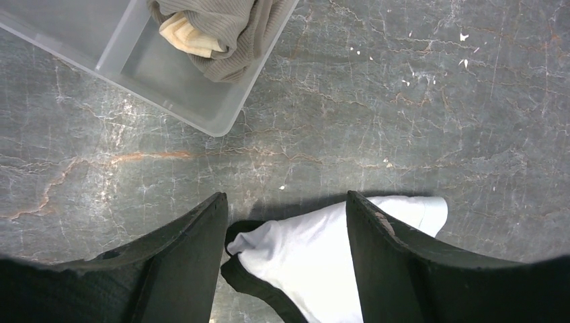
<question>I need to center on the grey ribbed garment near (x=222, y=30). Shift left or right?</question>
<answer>Easy: left.</answer>
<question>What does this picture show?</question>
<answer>A black two-fingered gripper is over a white cloth item with dark trim on a worn, dark grey surface, near a grey plastic bin with grey and cream fabric in it.</answer>
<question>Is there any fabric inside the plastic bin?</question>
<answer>Yes, there is.</answer>
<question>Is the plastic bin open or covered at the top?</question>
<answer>Open at the top.</answer>
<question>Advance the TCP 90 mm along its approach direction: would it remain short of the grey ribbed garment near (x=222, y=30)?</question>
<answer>nope</answer>
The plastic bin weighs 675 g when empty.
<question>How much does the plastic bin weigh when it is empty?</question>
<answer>The empty plastic bin weighs 675 g.</answer>
